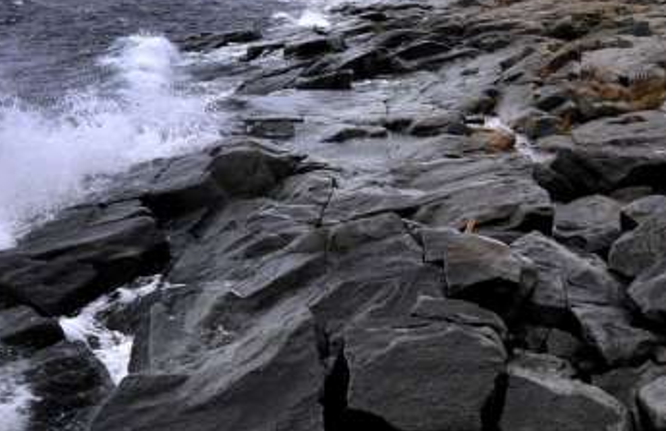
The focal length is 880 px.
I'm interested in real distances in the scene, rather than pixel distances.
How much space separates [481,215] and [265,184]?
4.91 meters

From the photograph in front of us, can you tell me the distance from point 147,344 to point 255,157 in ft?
19.9

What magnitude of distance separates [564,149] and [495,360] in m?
6.96

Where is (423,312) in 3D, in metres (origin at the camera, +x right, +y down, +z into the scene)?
(0.88, 0.92, 8.51)

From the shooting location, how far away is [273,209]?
13.5 m

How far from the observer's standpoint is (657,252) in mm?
9223

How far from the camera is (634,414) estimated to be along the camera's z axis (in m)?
6.56

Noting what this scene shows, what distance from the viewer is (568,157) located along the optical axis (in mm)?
13382

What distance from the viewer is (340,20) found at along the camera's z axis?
4807 centimetres

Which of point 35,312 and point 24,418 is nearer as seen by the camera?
point 24,418

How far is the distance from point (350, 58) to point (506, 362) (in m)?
23.4

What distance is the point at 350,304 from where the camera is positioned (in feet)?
30.8

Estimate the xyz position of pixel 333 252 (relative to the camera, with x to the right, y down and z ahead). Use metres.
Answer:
(0.03, 0.43, 10.72)

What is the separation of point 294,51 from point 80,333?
77.2 feet

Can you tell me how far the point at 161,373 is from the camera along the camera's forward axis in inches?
336

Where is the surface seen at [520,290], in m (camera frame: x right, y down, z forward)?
(1.88, 0.76, 8.80)

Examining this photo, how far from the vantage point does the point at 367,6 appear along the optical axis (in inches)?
2082

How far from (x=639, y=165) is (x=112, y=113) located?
48.6 feet

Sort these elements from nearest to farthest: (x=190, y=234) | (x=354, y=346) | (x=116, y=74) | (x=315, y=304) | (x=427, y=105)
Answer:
(x=354, y=346) → (x=315, y=304) → (x=190, y=234) → (x=427, y=105) → (x=116, y=74)

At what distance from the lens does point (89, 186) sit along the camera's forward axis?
17428mm

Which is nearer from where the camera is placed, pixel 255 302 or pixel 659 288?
pixel 659 288

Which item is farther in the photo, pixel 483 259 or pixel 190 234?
pixel 190 234

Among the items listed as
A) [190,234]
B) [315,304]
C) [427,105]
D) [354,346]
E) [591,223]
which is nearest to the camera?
[354,346]
